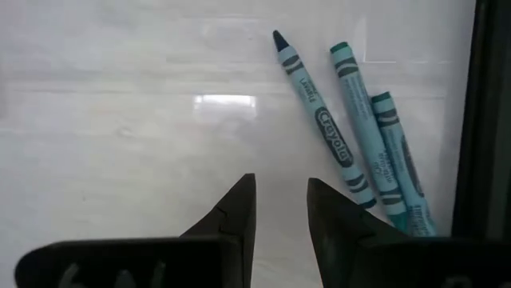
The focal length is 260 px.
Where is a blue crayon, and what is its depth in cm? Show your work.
Position in the image: (354, 177)
Edges: (274, 31), (370, 206)
Span in the image = √((370 - 274)² + (206 - 31)²) = 200 px
Physical span ≈ 9.3 cm
Distance = focal length × physical span / span in the image = 260 × 9.3 / 200 = 12.1 cm
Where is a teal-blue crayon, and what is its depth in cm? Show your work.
Position in the image: (357, 104)
Edges: (358, 142), (380, 135)
Span in the image = √((380 - 358)² + (142 - 135)²) = 23 px
Physical span ≈ 1.0 cm
Distance = focal length × physical span / span in the image = 260 × 1.0 / 23 = 11.3 cm
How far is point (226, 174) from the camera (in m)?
0.134
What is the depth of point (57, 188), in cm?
14.3
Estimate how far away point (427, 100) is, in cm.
12.3
